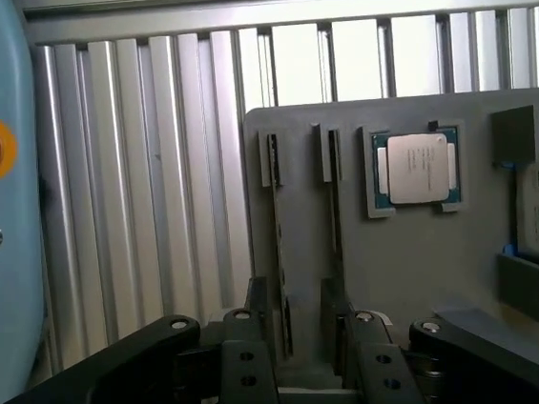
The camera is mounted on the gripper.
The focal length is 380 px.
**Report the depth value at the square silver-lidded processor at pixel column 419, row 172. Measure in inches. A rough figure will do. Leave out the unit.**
9

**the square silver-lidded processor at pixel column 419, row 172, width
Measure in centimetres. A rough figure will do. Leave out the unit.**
4

